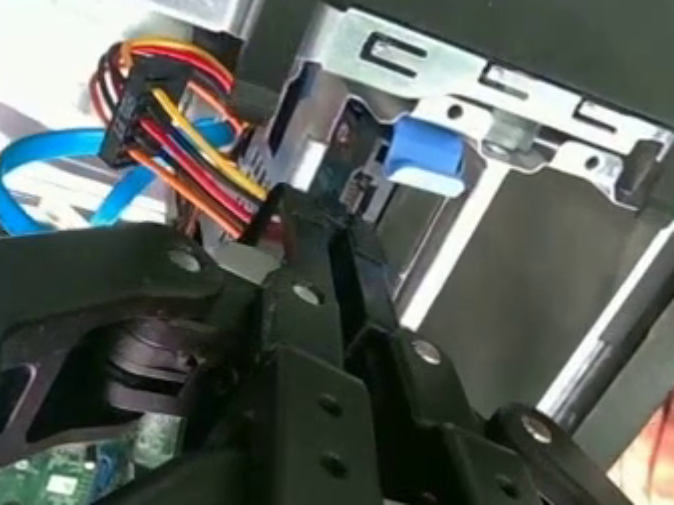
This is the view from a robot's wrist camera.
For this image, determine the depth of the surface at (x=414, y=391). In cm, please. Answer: 11.5 centimetres
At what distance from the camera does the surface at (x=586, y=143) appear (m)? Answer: 0.178 metres
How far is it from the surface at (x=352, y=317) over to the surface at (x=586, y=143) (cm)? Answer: 7.4 centimetres
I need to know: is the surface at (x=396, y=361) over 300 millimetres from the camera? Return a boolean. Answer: false
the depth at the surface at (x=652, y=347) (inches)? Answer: 7.6 inches
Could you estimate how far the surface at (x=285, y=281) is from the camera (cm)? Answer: 12.4 centimetres
